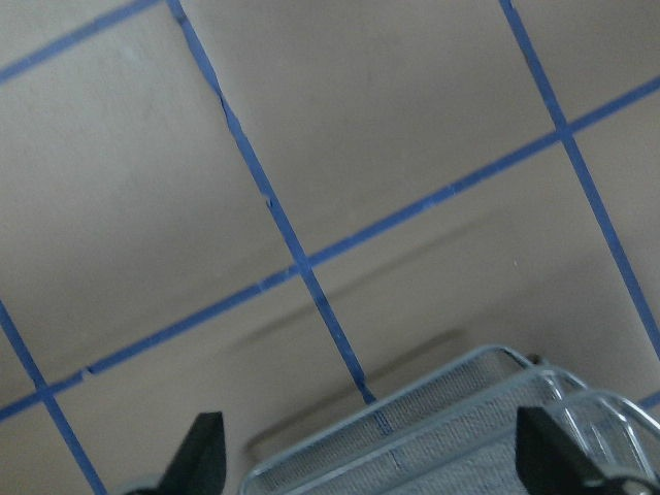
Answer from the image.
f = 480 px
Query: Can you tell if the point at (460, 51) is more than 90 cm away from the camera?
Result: No.
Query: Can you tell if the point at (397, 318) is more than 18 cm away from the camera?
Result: Yes.
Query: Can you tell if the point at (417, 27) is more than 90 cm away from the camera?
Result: No.
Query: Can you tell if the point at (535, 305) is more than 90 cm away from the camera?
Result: No.
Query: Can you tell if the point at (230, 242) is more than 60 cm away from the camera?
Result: No.
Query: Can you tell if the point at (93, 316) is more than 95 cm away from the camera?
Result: No.
